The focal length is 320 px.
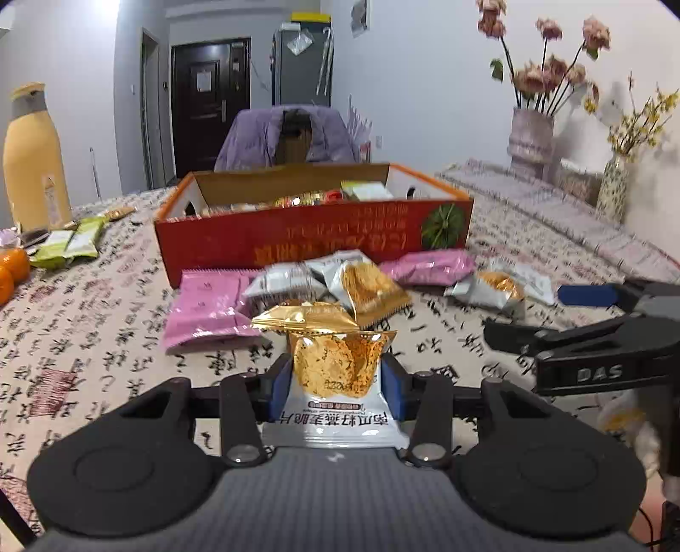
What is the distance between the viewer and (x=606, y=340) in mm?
105

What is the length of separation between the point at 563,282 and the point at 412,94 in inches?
59.91

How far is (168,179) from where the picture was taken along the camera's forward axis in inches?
149.72

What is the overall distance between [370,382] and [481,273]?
174 mm

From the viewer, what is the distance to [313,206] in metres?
0.272

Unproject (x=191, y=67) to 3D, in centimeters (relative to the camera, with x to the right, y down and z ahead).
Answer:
(-205.9, -304.8, 337.6)

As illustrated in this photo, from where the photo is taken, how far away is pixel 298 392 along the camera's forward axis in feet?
0.446

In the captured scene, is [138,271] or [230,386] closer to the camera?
[230,386]

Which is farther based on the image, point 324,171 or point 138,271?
point 324,171

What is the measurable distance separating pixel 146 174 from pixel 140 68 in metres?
1.216

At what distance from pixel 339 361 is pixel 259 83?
15.890 feet

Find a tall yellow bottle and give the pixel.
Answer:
(34, 157)

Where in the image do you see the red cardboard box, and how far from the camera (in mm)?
[315,238], 291 mm

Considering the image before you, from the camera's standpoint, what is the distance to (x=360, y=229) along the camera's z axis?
299 mm

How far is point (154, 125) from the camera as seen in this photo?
3.079 meters

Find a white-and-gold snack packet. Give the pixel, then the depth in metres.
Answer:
(338, 414), 0.125 metres

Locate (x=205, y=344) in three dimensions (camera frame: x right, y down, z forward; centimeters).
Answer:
(-9.7, 4.5, 21.6)

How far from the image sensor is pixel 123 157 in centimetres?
219.0

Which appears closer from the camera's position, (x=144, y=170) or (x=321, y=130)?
(x=321, y=130)

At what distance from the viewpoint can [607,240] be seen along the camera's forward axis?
42.2cm
